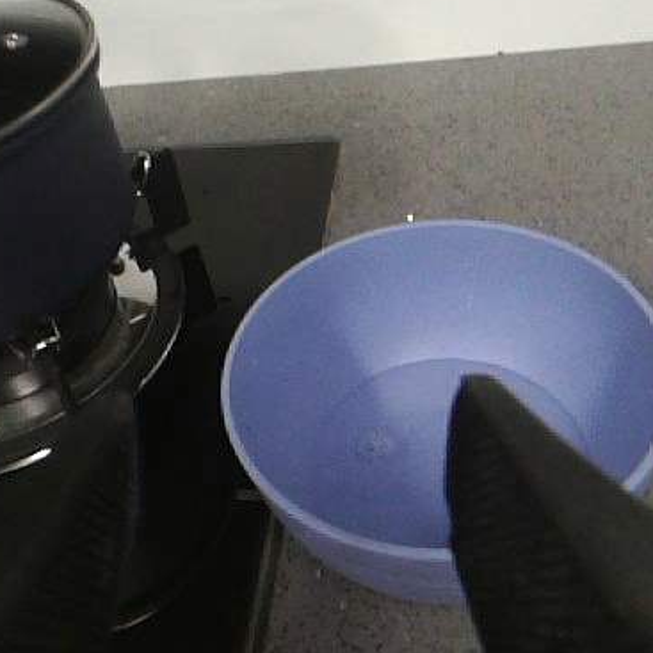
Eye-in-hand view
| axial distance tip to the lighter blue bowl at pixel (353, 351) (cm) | 22.4 |
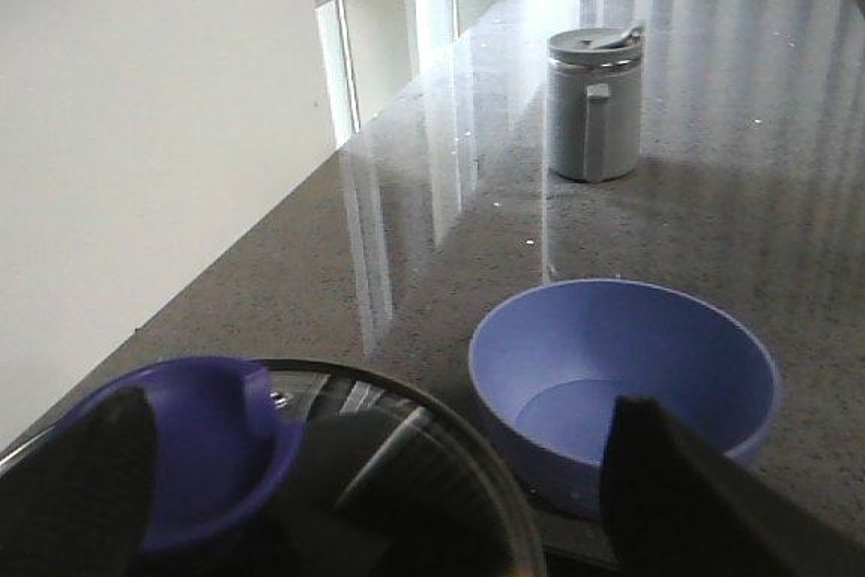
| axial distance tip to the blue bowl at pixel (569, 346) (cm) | 29.5 |
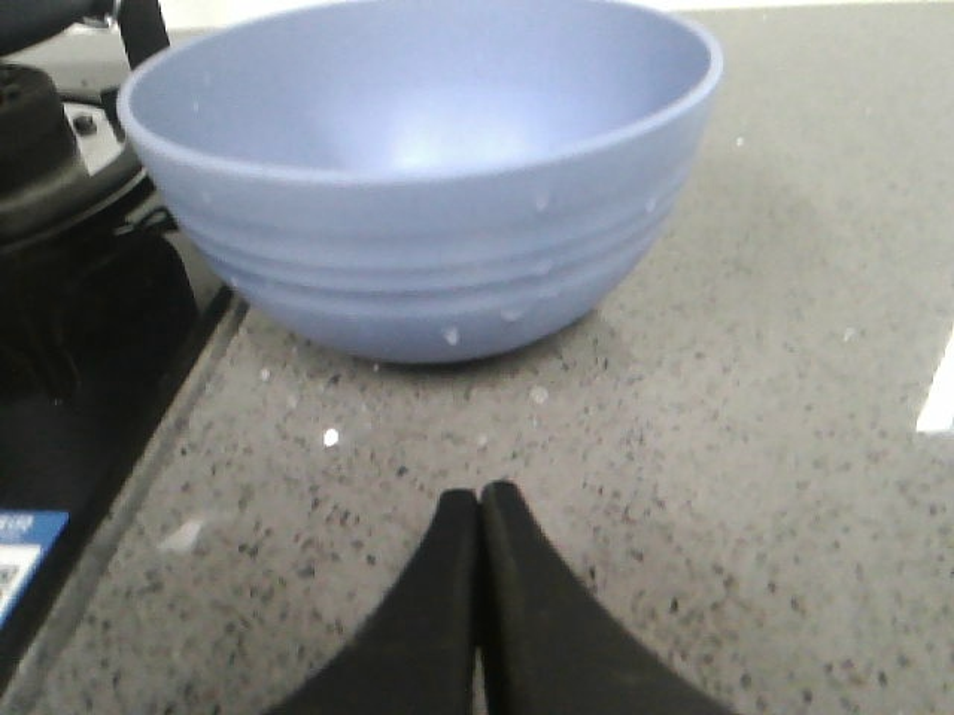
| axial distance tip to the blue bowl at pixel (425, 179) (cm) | 3.5 |
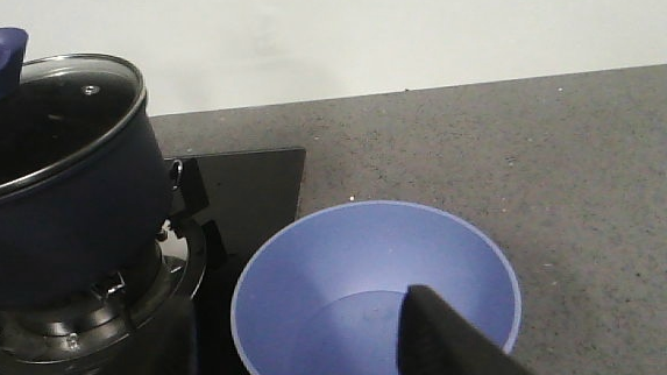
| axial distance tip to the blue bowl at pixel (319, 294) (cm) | 22.4 |
